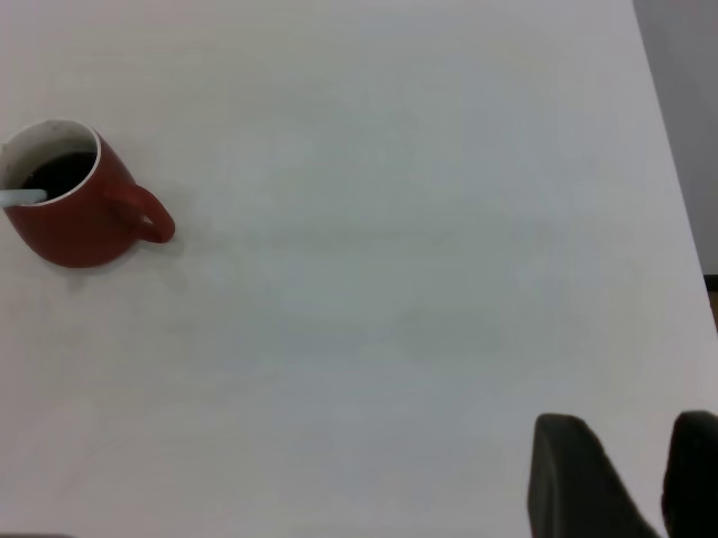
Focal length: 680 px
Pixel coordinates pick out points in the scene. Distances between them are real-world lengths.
Question: dist point [610, 108] to point [339, 87]?
Answer: 249 mm

Question: Work out how far point [307, 24] is from the camera's viewpoint.
Answer: 691 mm

Question: How far away does point [366, 482] sit from the point where this was shot?
Answer: 462 mm

Question: What's nearer the camera in this picture, point [379, 70] or point [174, 502]?
Answer: Point [174, 502]

Question: Judging by depth only, is point [388, 388] nearer to the viewer than point [339, 87]?
Answer: Yes

Question: quick q: point [610, 108] under 1300 mm from the cam?
Answer: Yes

